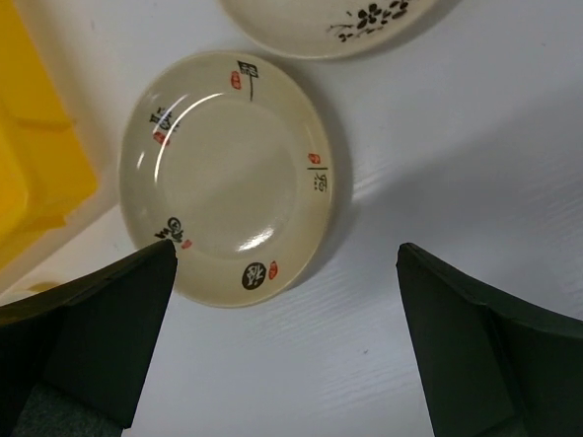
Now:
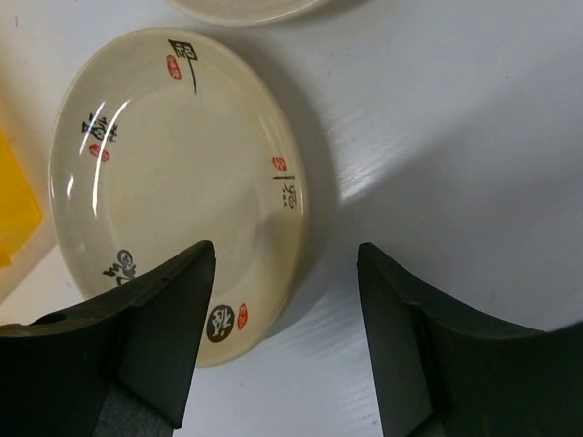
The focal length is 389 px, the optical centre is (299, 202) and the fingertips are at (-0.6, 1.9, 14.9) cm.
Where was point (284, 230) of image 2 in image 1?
[313, 207]
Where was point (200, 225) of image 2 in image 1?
[243, 201]
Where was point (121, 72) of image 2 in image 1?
[191, 79]
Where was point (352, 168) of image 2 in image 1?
[366, 166]
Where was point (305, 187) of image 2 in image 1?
[333, 177]
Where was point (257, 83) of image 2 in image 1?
[305, 99]
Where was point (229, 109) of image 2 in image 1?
[277, 115]
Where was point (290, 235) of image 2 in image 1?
[318, 211]
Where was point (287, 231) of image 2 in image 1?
[315, 208]
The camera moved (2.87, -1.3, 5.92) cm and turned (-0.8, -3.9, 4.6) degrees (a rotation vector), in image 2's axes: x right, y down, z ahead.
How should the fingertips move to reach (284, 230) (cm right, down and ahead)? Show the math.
In image 1: (313, 207)
Lens distortion: small
Corrected for the turn = (313, 207) rotated by (0.8, 3.9, -4.6) degrees = (340, 199)
Shift in x = 340 - 284 = 56 px
Pixels from centre = 340 - 299 = 41 px
Depth = (focal length × move right - pixels from centre × move ahead) / shift = (389 × 2.87 - 41 × 5.92) / 56 = (1116.43 - 242.72) / 56 = 873.71 / 56 = 15.6 cm
Right of the camera = (x - centre x) × depth / focal length = (284 - 299) × 15.6 / 389 = -0.6 cm
Down from the camera = (y - centre y) × depth / focal length = (230 - 202) × 15.6 / 389 = 1.1 cm
Offset = (right, down, depth) - fingertips = (-0.6, 1.1, 15.6) - (-0.6, 1.9, 14.9) = (0.0, -0.8, 0.7) cm
Between the fingers? maybe
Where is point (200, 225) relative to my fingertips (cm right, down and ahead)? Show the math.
In image 1: (243, 201)
Lens distortion: small
Corrected for the turn = (243, 201) rotated by (0.8, 3.9, -4.6) degrees = (270, 199)
Shift in x = 270 - 200 = 70 px
Pixels from centre = 270 - 299 = -29 px
Depth = (focal length × move right - pixels from centre × move ahead) / shift = (389 × 2.87 - (-29) × 5.92) / 70 = (1116.43 - (-171.68)) / 70 = 1288.11 / 70 = 18.4 cm
Right of the camera = (x - centre x) × depth / focal length = (200 - 299) × 18.4 / 389 = -4.7 cm
Down from the camera = (y - centre y) × depth / focal length = (225 - 202) × 18.4 / 389 = 1.1 cm
Offset = (right, down, depth) - fingertips = (-4.7, 1.1, 18.4) - (-0.6, 1.9, 14.9) = (-4.1, -0.8, 3.5) cm
Between the fingers? no
